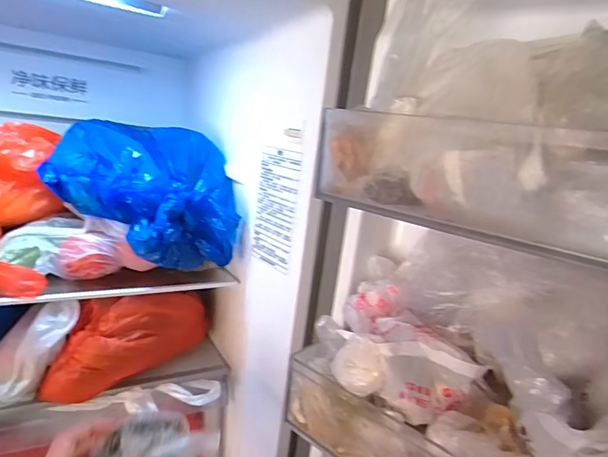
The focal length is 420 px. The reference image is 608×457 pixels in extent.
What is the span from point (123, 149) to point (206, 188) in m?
0.114

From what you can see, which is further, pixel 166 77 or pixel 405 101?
pixel 166 77

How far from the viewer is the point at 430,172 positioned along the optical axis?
0.751 feet

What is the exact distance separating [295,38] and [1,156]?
1.251 feet

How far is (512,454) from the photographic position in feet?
0.724

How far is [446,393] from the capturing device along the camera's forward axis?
0.868ft

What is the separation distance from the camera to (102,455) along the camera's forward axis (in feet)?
1.276

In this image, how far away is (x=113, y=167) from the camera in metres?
0.503

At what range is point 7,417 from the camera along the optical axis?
0.491m

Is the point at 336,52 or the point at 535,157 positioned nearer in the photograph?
the point at 535,157

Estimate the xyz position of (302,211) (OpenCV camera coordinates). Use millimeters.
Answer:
(-2, -19, 470)

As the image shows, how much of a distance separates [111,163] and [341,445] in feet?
1.331

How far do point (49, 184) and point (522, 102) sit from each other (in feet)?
1.718

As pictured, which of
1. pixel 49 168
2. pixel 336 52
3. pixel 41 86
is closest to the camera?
pixel 336 52

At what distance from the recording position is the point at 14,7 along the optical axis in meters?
0.655

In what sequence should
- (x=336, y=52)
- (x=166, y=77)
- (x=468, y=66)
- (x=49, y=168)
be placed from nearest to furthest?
(x=468, y=66) < (x=336, y=52) < (x=49, y=168) < (x=166, y=77)

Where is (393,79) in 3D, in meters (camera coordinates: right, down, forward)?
(0.058, -0.096, 0.274)

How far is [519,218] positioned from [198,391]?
50.0 cm

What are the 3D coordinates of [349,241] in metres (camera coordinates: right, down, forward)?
(0.037, 0.010, 0.352)

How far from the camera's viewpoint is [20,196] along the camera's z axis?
0.534 m

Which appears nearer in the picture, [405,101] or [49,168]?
[405,101]

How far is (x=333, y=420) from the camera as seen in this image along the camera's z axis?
29.3 centimetres

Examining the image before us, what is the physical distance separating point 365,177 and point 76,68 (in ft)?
2.212
